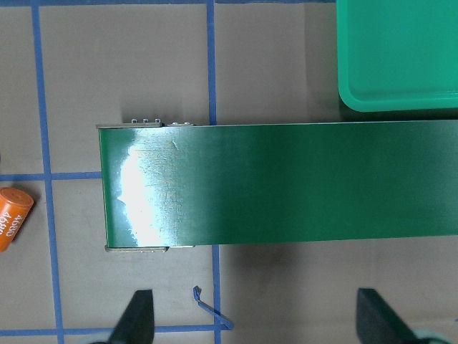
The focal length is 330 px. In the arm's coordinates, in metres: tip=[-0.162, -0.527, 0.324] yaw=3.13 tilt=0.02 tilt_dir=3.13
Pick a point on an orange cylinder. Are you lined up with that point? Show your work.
Orange cylinder: at (16, 203)
Spot straight below the gripper: (236, 198)
Error right in the picture ≈ -0.293 m
Error up in the picture ≈ -0.010 m
Picture right, in the arm's axes = (cos(yaw), sin(yaw)) = (cos(3.13), sin(3.13)) = (-1.000, 0.012)
Picture up, in the arm's axes = (-sin(yaw), cos(yaw)) = (-0.012, -1.000)
Move = error right · picture right + error up · picture up = -0.293 · (-1.000, 0.012) + (-0.010) · (-0.012, -1.000) = (0.293, 0.006) m
Goal = tip + move = (-0.162, -0.527) + (0.293, 0.006) = (0.131, -0.521) m
Length of the move = √(0.293² + 0.006²) = 0.293 m
Lined up (within 0.02 m)? 0.293 ≥ 0.02, so no
